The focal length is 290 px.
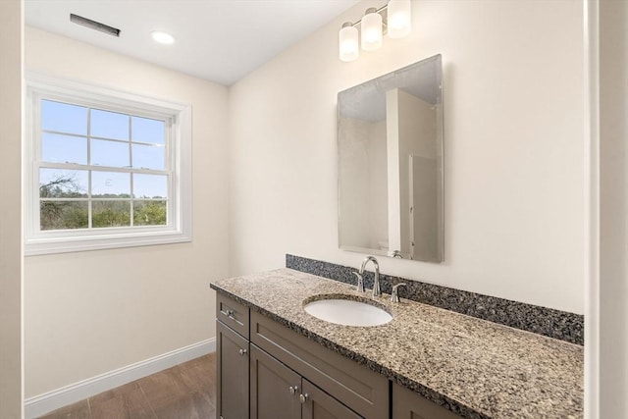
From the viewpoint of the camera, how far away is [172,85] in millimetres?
2467

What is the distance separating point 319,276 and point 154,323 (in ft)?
5.00

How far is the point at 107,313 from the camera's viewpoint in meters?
2.18

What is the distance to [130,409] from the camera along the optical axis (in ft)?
6.46

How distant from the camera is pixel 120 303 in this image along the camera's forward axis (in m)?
2.24

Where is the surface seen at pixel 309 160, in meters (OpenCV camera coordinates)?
(-0.03, -0.33, 1.99)

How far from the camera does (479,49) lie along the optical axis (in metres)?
1.22

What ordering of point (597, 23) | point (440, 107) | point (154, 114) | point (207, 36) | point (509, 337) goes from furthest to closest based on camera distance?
point (154, 114)
point (207, 36)
point (440, 107)
point (509, 337)
point (597, 23)

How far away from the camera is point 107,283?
2176mm

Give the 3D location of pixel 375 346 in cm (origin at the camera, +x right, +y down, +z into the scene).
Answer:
(20, 45, 96)

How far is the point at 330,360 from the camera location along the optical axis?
1.03 metres

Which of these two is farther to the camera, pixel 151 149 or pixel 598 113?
pixel 151 149

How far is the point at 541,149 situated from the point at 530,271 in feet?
1.49

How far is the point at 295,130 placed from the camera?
82.1 inches

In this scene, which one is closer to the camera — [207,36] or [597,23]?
[597,23]

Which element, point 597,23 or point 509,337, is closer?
point 597,23

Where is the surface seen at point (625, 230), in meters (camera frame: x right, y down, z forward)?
(0.39, 0.03, 0.36)

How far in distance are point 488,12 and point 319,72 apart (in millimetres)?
991

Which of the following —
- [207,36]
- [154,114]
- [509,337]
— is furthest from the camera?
[154,114]

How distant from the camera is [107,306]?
2.18 metres

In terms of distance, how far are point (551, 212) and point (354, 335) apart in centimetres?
84

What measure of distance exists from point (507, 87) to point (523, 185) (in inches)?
15.4

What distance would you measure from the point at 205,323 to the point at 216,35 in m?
2.35
